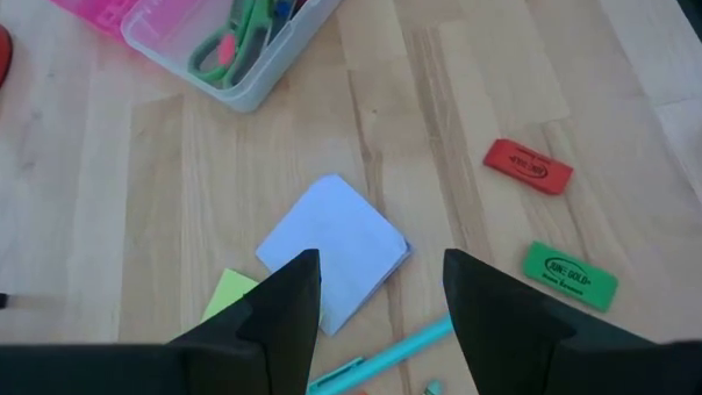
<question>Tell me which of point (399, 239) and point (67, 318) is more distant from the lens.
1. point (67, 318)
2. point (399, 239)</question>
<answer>1</answer>
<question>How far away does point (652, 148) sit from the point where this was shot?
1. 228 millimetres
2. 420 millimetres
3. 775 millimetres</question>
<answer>1</answer>
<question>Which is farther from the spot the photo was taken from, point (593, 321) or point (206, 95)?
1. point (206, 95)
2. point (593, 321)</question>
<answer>1</answer>
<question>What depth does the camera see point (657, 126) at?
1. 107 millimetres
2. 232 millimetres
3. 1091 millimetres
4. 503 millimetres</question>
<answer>2</answer>
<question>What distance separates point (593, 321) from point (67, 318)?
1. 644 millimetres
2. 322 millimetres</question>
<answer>2</answer>
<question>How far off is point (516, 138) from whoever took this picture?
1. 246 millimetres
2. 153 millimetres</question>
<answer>1</answer>
